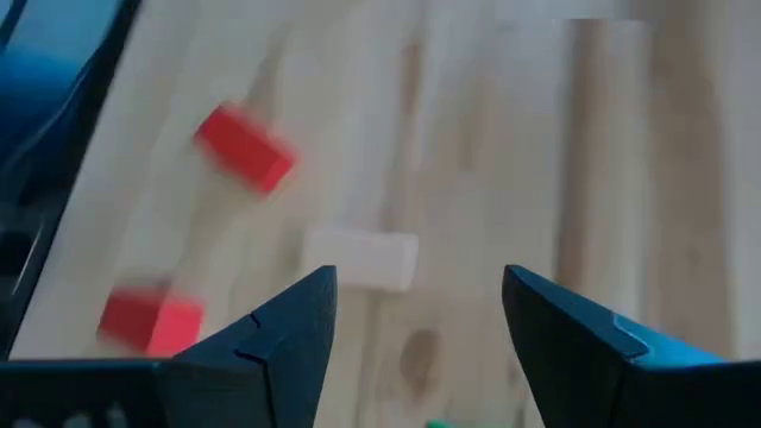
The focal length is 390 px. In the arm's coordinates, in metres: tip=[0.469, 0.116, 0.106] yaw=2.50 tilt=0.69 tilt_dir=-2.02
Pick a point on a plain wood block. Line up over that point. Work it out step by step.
Plain wood block: at (360, 258)
Where the gripper would land: (437, 308)
Gap right in the picture ~ -0.040 m
Gap up in the picture ~ 0.026 m
Picture right, in the arm's axes = (cos(yaw), sin(yaw)) = (cos(2.50), sin(2.50)) = (-0.801, 0.598)
Picture up, in the arm's axes = (-sin(yaw), cos(yaw)) = (-0.598, -0.801)
Move = gap right * picture right + gap up * picture up = -0.040 * (-0.801, 0.598) + 0.026 * (-0.598, -0.801) = (0.016, -0.045) m
Target = tip + move = (0.469, 0.116) + (0.016, -0.045) = (0.485, 0.071) m
Distance to move = sqrt(0.016**2 + (-0.045)**2) = 0.048 m
Already lined up (within 0.02 m)? 0.048 >= 0.02, so no
